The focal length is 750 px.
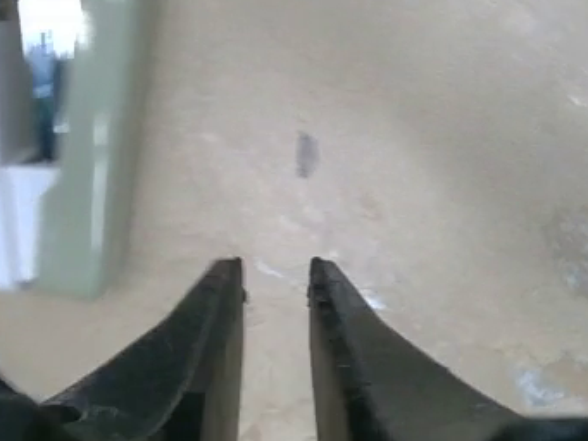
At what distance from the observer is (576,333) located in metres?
0.25

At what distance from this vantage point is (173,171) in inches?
9.39

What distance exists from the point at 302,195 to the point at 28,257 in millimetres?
95

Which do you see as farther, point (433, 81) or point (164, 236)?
point (164, 236)

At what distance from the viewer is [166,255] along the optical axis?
250 millimetres

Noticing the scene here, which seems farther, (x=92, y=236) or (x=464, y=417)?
(x=92, y=236)

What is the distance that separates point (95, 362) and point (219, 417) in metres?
0.20

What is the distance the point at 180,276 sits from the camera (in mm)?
252

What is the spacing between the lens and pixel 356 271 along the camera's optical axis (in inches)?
9.68

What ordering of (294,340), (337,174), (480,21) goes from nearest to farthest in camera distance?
(480,21), (337,174), (294,340)

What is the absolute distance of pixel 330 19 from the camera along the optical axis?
0.22 meters

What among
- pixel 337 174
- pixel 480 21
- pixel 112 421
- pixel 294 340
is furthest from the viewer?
pixel 294 340

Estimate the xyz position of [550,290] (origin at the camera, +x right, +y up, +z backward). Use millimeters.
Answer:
(82, -22, -242)

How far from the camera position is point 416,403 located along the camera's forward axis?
0.08 m

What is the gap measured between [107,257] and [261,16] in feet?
0.31

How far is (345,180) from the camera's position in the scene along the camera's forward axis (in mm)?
234

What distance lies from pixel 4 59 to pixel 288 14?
0.294ft

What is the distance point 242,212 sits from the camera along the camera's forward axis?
242 mm

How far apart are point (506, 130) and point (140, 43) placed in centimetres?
11.3

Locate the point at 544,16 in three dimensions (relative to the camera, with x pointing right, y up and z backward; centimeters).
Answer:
(7.1, 5.8, -21.1)

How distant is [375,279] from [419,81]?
66 millimetres

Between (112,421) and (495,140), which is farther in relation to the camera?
(495,140)

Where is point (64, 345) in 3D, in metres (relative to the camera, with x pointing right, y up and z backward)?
(-0.082, -0.044, -0.267)
